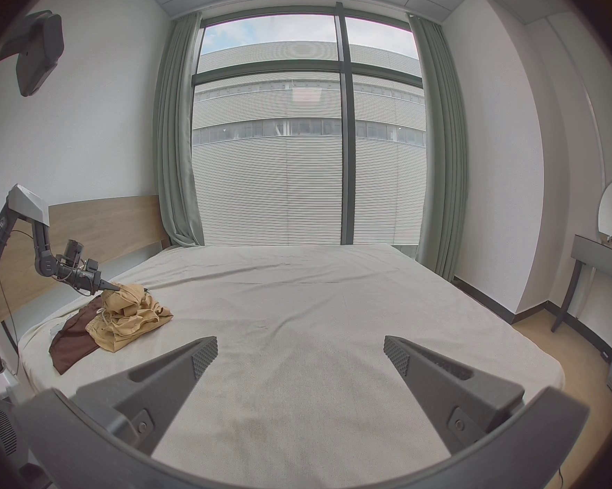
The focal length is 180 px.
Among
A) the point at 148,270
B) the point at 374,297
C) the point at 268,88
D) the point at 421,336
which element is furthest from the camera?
the point at 268,88

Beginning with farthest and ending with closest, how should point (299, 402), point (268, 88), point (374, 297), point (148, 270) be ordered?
point (268, 88)
point (148, 270)
point (374, 297)
point (299, 402)

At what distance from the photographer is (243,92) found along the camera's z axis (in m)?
1.24

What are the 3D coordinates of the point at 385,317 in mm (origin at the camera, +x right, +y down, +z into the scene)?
(268, 244, 548)

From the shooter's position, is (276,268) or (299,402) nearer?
(299,402)

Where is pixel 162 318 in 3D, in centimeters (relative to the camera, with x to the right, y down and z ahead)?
(-48.8, 25.1, 47.6)

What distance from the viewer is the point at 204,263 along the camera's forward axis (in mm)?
1041

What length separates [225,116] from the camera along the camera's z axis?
1.28 metres

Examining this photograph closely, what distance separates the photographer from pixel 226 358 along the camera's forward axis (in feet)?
1.28

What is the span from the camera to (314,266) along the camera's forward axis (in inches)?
39.99

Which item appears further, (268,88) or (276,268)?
(268,88)

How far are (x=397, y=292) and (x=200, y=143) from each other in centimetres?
181.8

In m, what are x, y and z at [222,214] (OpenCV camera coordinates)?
(-0.732, -0.270, 1.479)

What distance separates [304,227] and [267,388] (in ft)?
4.40

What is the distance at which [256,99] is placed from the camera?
4.167 feet

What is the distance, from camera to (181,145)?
46.22 inches

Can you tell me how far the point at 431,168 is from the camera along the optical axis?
4.199 ft

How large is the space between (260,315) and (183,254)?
1017 mm

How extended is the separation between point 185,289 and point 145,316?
279 millimetres

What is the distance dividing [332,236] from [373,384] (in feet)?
4.45

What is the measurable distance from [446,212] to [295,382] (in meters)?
1.71

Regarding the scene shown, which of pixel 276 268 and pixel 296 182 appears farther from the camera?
pixel 296 182

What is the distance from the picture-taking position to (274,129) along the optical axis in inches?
53.26
